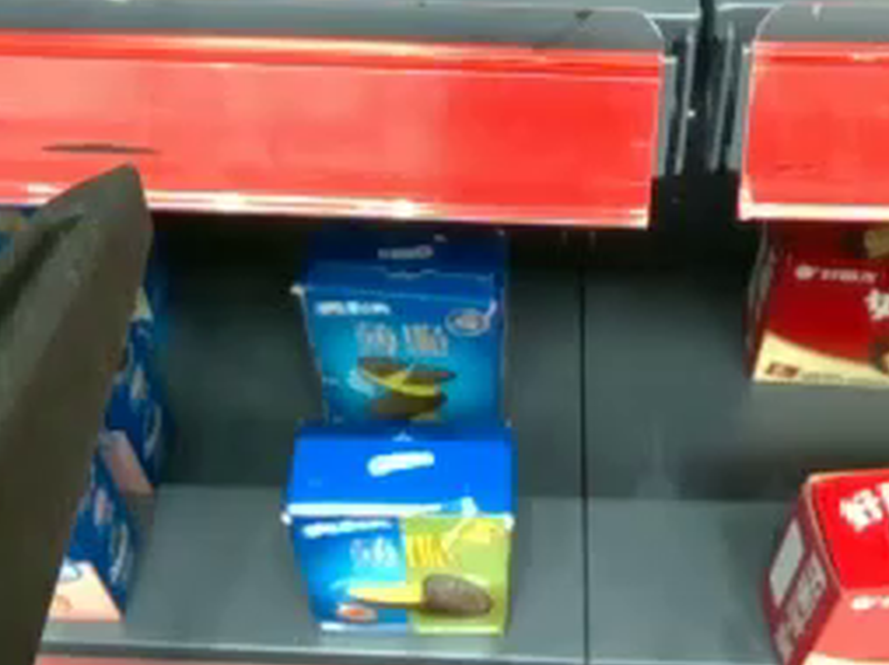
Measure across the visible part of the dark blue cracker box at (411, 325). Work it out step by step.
Actual span ~ 8.8 cm
Endpoints: (306, 325), (505, 325)
Span in the image = 505 - 306 = 199 px
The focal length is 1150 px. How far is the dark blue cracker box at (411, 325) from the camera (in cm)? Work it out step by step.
Distance from the camera = focal length * actual span / span in the image = 1150 * 8.8 / 199 = 50.9 cm
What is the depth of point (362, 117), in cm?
23.4
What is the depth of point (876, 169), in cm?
24.0
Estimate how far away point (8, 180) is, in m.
0.247
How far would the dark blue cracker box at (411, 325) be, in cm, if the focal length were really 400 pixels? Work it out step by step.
Distance from the camera = focal length * actual span / span in the image = 400 * 8.8 / 199 = 17.7 cm
